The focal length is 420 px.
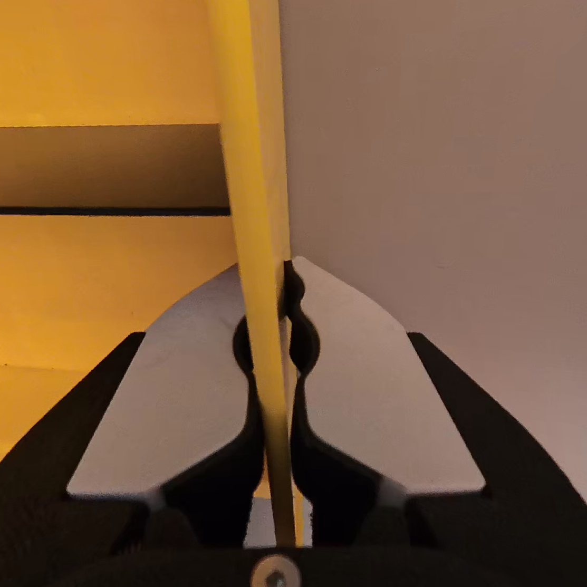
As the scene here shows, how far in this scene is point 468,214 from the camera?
15.7 cm

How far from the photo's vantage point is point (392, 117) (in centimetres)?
14.2

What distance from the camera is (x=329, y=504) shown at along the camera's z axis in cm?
7.6

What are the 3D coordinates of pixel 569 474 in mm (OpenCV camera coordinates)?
(143, 93, 225)

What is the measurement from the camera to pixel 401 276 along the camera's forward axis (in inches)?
6.90

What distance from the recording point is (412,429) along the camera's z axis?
75 mm

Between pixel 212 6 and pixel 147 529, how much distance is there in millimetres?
74

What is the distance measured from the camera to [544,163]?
14.3 centimetres

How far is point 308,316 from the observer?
4.00 inches

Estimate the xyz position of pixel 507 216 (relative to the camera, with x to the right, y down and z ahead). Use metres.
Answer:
(0.077, -0.028, 0.155)

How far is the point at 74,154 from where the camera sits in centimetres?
13.5

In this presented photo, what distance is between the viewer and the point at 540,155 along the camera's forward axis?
5.60 inches

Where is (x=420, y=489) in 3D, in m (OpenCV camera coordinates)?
(0.019, 0.030, 0.065)
